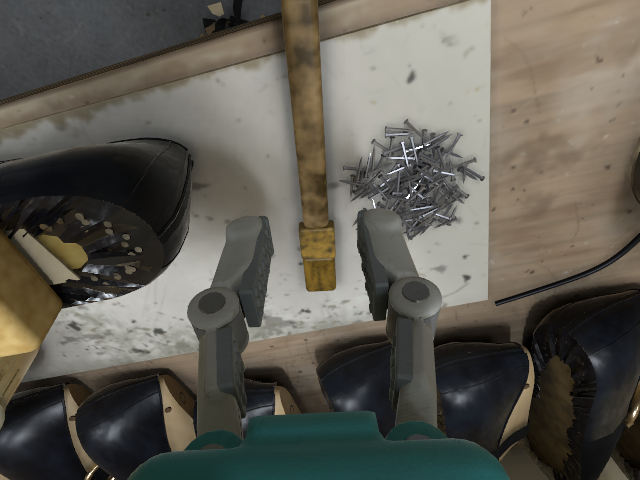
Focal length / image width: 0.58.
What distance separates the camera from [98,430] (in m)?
0.32

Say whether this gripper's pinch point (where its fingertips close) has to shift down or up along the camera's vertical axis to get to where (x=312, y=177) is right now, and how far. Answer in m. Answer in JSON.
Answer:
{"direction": "up", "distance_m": 0.039}

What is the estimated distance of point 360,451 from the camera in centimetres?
5.6

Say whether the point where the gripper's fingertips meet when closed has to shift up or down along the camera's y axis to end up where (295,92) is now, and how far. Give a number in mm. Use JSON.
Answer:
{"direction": "up", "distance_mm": 75}

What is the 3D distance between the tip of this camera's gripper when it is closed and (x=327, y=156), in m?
0.11

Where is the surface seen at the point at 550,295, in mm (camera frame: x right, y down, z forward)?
(183, 44, 303)

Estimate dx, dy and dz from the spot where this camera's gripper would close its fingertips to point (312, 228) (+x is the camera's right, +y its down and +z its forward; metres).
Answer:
(-0.003, -0.011, 0.118)

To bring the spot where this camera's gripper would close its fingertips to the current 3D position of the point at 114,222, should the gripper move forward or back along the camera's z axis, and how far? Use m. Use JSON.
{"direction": "forward", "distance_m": 0.029}

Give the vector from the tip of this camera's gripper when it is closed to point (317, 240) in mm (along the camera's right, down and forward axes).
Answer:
(0, -3, 123)

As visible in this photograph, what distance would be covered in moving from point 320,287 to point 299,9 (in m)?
0.17

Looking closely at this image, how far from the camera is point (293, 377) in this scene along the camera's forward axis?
372mm

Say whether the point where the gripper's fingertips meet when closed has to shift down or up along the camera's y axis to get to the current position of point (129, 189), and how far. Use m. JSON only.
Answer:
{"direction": "up", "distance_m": 0.023}

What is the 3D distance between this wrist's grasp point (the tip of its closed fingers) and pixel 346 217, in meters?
0.13

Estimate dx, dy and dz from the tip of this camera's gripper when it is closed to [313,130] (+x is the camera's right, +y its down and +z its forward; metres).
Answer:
(-0.002, -0.060, 0.076)

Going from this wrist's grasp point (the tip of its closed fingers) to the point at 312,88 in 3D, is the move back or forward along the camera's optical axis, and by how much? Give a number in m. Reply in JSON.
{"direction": "forward", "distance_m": 0.062}

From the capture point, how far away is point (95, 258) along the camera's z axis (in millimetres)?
157

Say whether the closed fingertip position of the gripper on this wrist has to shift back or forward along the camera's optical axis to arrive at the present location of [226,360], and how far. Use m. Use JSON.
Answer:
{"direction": "back", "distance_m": 0.037}

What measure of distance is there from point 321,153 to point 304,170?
14 mm

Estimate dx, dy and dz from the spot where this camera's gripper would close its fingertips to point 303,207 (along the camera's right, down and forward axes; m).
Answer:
(-0.008, -0.023, 0.108)
